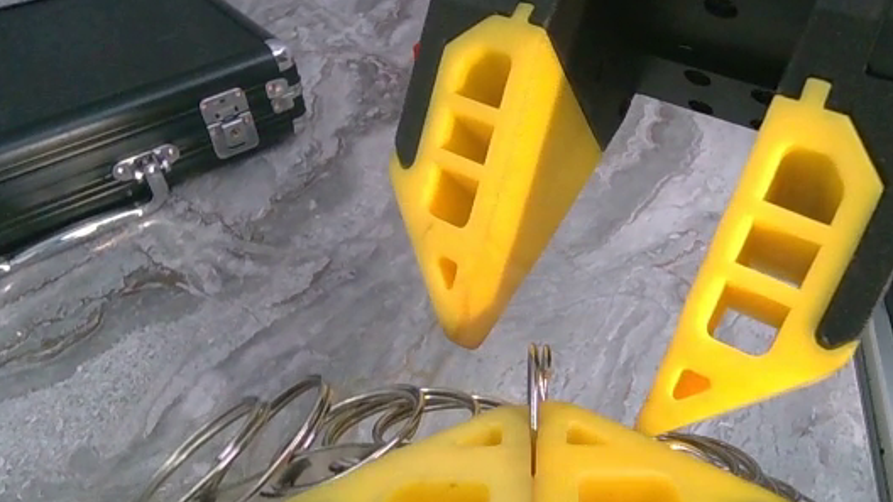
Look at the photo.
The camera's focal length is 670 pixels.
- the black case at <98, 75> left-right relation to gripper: left
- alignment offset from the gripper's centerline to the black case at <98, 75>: 0.25 m to the left and 0.03 m down
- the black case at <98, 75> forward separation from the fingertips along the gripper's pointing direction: 0.30 m
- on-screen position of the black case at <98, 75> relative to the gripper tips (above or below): above
